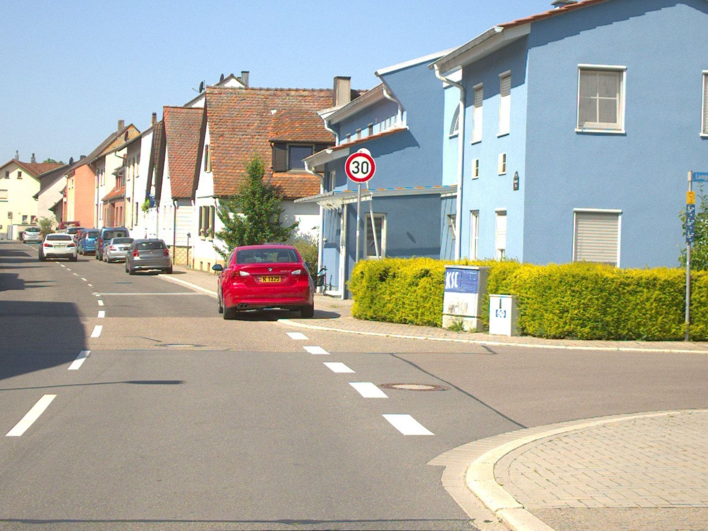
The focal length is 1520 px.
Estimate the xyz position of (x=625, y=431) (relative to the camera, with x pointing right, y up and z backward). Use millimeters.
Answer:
(2298, -1402, -12914)

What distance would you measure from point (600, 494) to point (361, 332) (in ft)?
53.5

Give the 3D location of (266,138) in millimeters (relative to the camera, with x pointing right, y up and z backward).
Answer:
(-3613, 5181, -62365)

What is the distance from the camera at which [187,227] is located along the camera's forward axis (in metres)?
74.5

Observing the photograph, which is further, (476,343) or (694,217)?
(694,217)

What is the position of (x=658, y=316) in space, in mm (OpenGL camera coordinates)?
(4835, -795, -24146)

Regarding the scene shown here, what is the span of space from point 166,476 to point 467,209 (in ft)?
93.2

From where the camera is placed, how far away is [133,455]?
10941mm

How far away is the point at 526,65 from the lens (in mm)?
30390

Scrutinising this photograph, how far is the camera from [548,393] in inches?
643

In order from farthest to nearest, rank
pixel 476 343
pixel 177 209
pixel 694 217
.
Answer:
1. pixel 177 209
2. pixel 694 217
3. pixel 476 343

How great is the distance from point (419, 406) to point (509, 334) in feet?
35.0

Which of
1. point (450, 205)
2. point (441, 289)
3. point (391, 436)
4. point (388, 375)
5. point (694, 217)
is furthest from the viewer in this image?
point (450, 205)

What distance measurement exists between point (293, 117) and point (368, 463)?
52.6 meters

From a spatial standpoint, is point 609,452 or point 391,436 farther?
point 391,436

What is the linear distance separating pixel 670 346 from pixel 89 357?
367 inches

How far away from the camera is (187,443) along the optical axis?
11.6m

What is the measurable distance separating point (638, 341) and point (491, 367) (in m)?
5.64

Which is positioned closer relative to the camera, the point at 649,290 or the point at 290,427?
the point at 290,427

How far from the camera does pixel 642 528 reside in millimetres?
8279

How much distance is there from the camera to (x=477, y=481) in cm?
995

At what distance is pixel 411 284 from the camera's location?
27482mm

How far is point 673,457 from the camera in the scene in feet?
36.9
